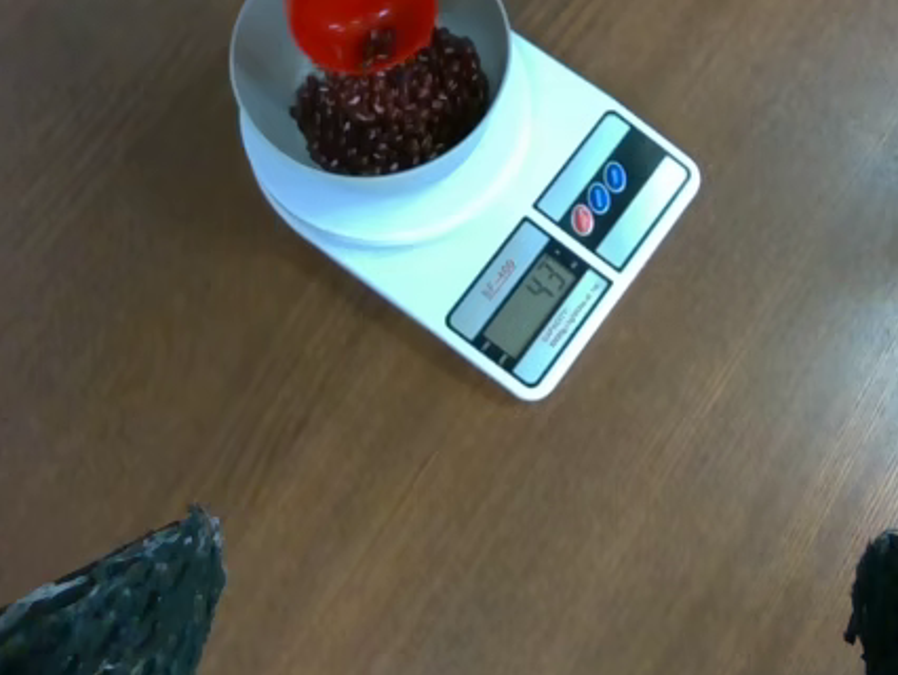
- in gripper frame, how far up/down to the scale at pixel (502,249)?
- 4.4 cm down.
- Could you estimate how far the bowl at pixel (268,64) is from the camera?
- Approximately 31.4 cm.
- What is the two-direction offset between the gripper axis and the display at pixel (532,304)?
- 0.8 cm left / 6.8 cm down.
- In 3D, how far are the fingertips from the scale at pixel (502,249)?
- Approximately 25.8 cm.
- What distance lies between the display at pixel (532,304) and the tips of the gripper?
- Approximately 24.9 cm.
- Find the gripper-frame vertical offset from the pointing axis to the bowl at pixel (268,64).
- 4.3 cm up.
